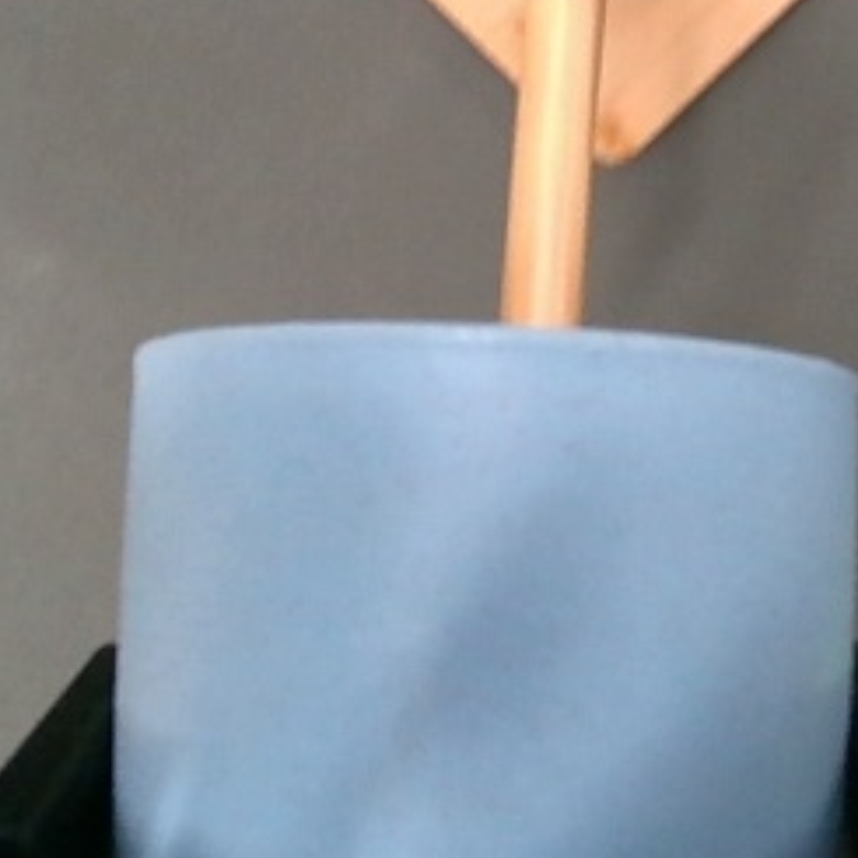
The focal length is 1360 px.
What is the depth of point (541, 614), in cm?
10.4
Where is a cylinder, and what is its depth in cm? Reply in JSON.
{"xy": [485, 698], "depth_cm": 10.4}
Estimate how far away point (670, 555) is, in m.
0.107
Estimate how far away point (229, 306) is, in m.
0.517
